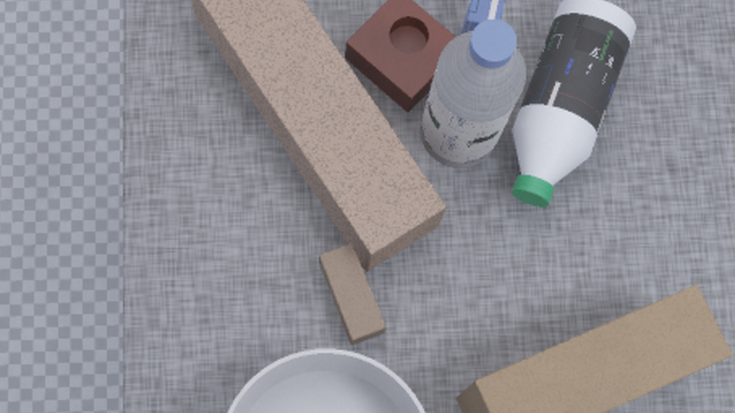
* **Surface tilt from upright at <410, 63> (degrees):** 90 degrees
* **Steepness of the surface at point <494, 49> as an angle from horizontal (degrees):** 0 degrees
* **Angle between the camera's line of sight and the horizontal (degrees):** 74 degrees
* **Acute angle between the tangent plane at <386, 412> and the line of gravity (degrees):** 89 degrees
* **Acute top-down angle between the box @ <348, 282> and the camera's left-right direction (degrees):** 69 degrees
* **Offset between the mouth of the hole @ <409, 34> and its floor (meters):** 0.02 m
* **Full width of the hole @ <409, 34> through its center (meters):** 0.03 m
